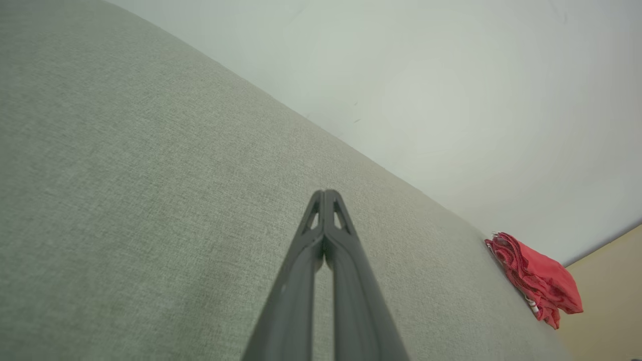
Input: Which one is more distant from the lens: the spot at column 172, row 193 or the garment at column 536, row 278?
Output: The garment at column 536, row 278.
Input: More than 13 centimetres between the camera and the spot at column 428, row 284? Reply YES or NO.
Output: YES.
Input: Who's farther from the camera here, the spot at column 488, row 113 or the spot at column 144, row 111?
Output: The spot at column 488, row 113.
